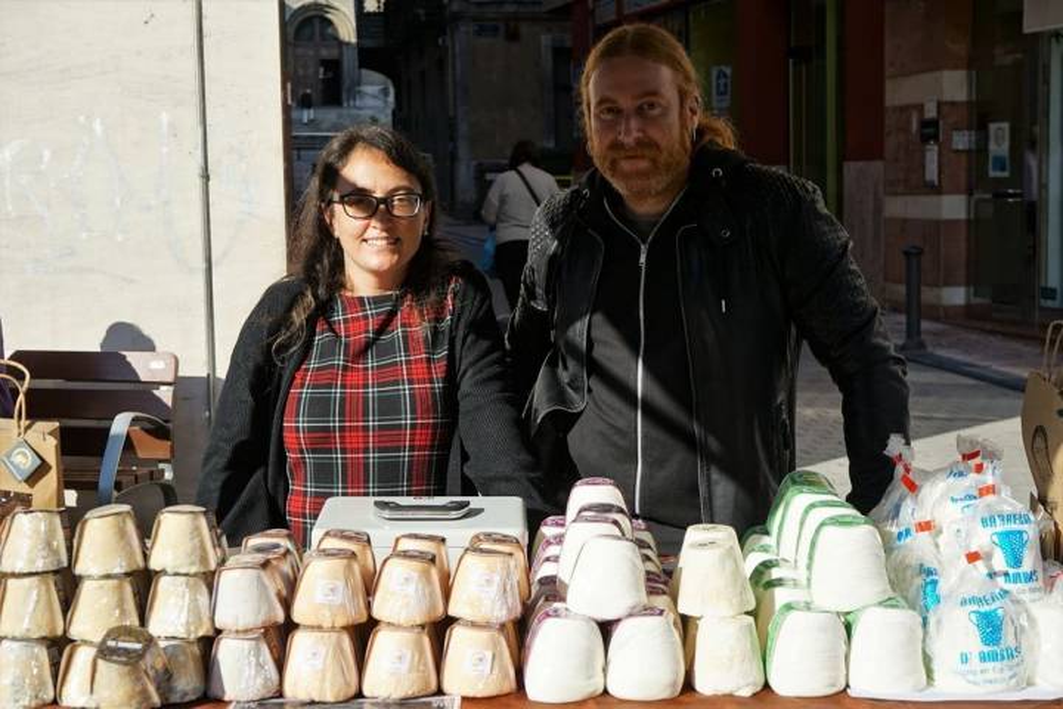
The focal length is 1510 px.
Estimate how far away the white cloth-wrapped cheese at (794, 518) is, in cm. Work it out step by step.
Edge pixels: (830, 488), (778, 556)
True size ≈ 15.7 cm
Apparent size = √((830 − 778)² + (556 − 488)²) = 86 px
Distance from the camera = focal length × true size / apparent size = 1510 × 15.7 / 86 = 275.7 cm
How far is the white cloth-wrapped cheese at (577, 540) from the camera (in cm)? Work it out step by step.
Edge pixels: (557, 575), (618, 524)
True size ≈ 13.7 cm
Apparent size = √((618 − 557)² + (575 − 524)²) = 80 px
Distance from the camera = focal length × true size / apparent size = 1510 × 13.7 / 80 = 258.6 cm
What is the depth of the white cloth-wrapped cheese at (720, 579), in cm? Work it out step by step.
Edge pixels: (675, 596), (754, 596)
True size ≈ 13.2 cm
Apparent size = 754 − 675 = 79 px
Distance from the camera = focal length × true size / apparent size = 1510 × 13.2 / 79 = 252.3 cm
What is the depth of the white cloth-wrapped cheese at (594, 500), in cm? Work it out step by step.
Edge pixels: (565, 513), (627, 505)
True size ≈ 11.8 cm
Apparent size = √((627 − 565)² + (513 − 505)²) = 63 px
Distance from the camera = focal length × true size / apparent size = 1510 × 11.8 / 63 = 282.8 cm
